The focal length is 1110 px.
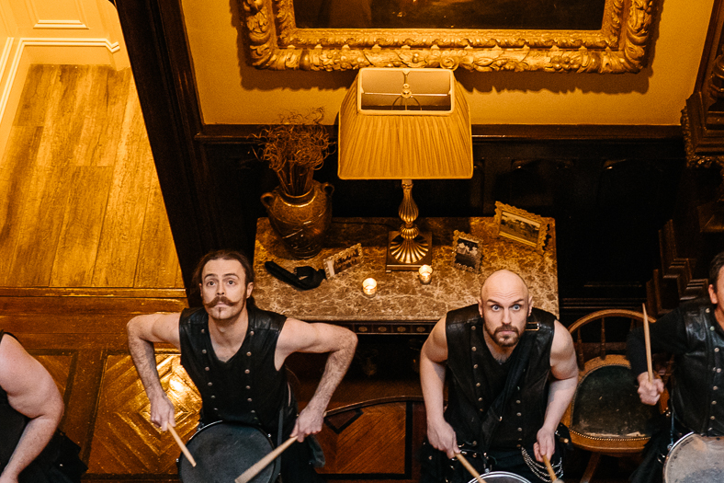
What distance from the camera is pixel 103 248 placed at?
251 inches

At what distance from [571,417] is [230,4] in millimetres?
2172

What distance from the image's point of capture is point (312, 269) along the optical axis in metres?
5.01

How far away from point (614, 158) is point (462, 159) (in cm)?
83

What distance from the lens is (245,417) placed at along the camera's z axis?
4208mm

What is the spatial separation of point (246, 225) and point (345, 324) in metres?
0.80

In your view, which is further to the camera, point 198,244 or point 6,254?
point 6,254

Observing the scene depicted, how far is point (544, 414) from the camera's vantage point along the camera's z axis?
4121 mm

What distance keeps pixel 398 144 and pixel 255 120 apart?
0.80 m

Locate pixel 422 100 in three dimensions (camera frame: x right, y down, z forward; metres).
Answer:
(0.25, -0.58, 4.61)

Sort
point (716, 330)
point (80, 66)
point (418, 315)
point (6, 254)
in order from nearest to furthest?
point (716, 330)
point (418, 315)
point (6, 254)
point (80, 66)

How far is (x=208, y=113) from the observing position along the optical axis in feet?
16.3

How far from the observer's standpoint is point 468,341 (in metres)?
3.95

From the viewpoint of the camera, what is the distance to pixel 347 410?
5.25 m

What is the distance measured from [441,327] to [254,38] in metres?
1.48

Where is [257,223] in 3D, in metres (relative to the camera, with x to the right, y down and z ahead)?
(-0.49, -0.08, 5.22)

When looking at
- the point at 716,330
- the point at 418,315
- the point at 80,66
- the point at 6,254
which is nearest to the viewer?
the point at 716,330

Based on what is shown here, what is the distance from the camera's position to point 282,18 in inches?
181

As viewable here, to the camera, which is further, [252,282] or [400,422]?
[400,422]

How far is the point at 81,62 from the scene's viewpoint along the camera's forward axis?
7636mm

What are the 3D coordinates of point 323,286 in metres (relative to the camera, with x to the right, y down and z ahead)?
(-0.17, 0.20, 4.96)

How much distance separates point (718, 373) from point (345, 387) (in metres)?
1.96
